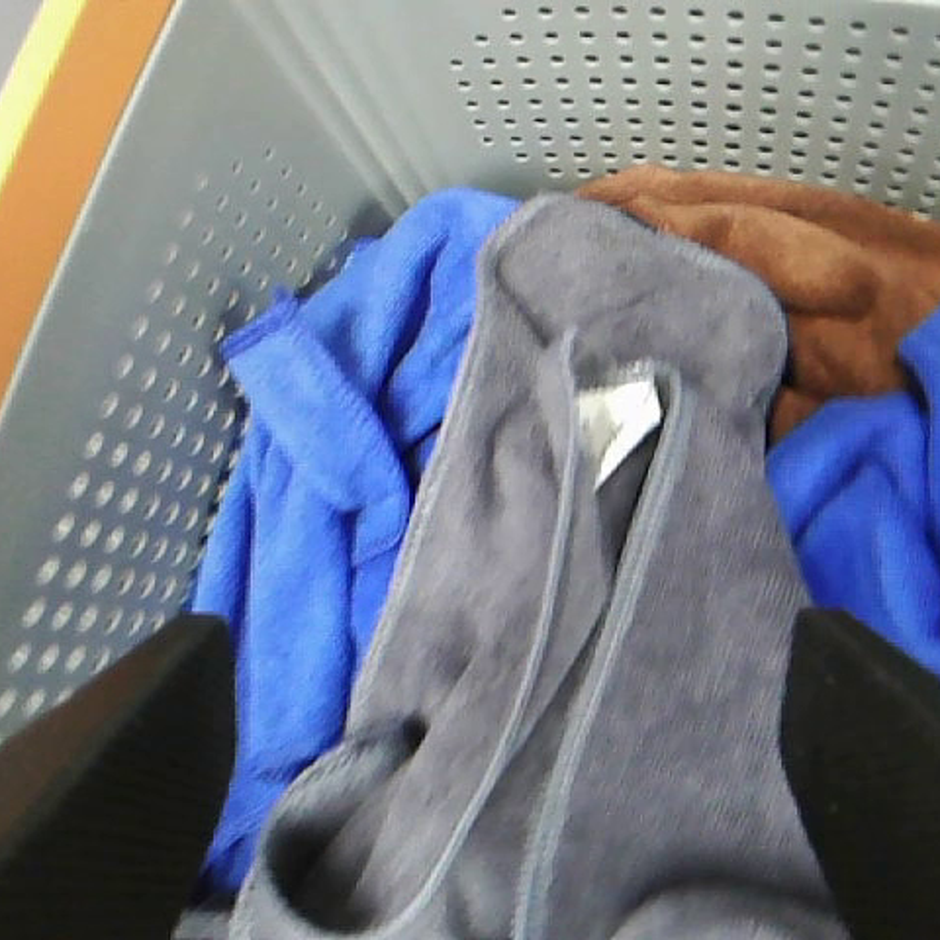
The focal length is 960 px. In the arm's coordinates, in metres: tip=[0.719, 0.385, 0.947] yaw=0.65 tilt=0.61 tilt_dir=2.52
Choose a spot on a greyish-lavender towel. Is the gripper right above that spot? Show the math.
Greyish-lavender towel: pixel (590, 647)
Where the gripper would land: (586, 663)
Gap right in the picture ~ 0.000 m
Gap up in the picture ~ 0.004 m
Picture right, in the arm's axes = (cos(yaw), sin(yaw)) = (cos(0.65), sin(0.65)) = (0.796, 0.605)
Picture up, in the arm's axes = (-sin(yaw), cos(yaw)) = (-0.605, 0.796)
Move = gap right * picture right + gap up * picture up = 0.000 * (0.796, 0.605) + 0.004 * (-0.605, 0.796) = (-0.002, 0.003) m
New position = tip + move = (0.719, 0.385) + (-0.002, 0.003) = (0.717, 0.388) m
Length of the move = sqrt((-0.002)**2 + 0.003**2) = 0.004 m
Lined up (within 0.02 m)? 0.004 < 0.02, so yes
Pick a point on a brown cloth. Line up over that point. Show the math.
Brown cloth: pixel (825, 275)
Where the gripper would land: (586, 663)
Gap right in the picture ~ 0.067 m
Gap up in the picture ~ 0.118 m
Picture right, in the arm's axes = (cos(yaw), sin(yaw)) = (cos(0.65), sin(0.65)) = (0.796, 0.605)
Picture up, in the arm's axes = (-sin(yaw), cos(yaw)) = (-0.605, 0.796)
Move = gap right * picture right + gap up * picture up = 0.067 * (0.796, 0.605) + 0.118 * (-0.605, 0.796) = (-0.018, 0.134) m
New position = tip + move = (0.719, 0.385) + (-0.018, 0.134) = (0.701, 0.519) m
Length of the move = sqrt((-0.018)**2 + 0.134**2) = 0.135 m
Lined up before moving (within 0.02 m)? 0.135 >= 0.02, so no
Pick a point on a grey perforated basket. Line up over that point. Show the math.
Grey perforated basket: pixel (179, 371)
Where the gripper would land: (586, 663)
Gap right in the picture ~ -0.110 m
Gap up in the picture ~ 0.074 m
Picture right, in the arm's axes = (cos(yaw), sin(yaw)) = (cos(0.65), sin(0.65)) = (0.796, 0.605)
Picture up, in the arm's axes = (-sin(yaw), cos(yaw)) = (-0.605, 0.796)
Move = gap right * picture right + gap up * picture up = -0.110 * (0.796, 0.605) + 0.074 * (-0.605, 0.796) = (-0.132, -0.008) m
New position = tip + move = (0.719, 0.385) + (-0.132, -0.008) = (0.587, 0.377) m
Length of the move = sqrt((-0.132)**2 + (-0.008)**2) = 0.132 m
Lined up before moving (within 0.02 m)? 0.132 >= 0.02, so no
